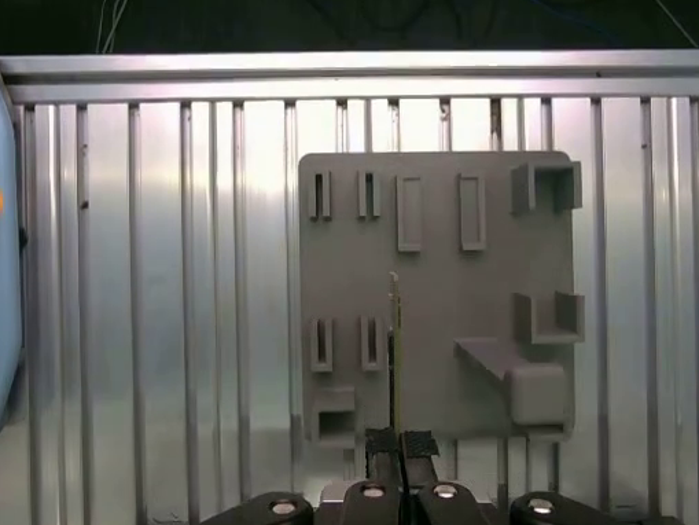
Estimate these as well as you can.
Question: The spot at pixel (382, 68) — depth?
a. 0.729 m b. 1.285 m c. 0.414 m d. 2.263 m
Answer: c

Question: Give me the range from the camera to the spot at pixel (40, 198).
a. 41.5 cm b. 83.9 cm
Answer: a

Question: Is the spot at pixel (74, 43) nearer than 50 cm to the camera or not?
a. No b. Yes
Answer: a

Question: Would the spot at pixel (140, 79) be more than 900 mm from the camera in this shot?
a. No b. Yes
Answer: a

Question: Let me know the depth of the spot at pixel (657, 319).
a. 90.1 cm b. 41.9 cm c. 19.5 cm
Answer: b

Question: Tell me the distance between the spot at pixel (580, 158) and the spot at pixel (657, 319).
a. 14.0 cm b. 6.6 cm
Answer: a

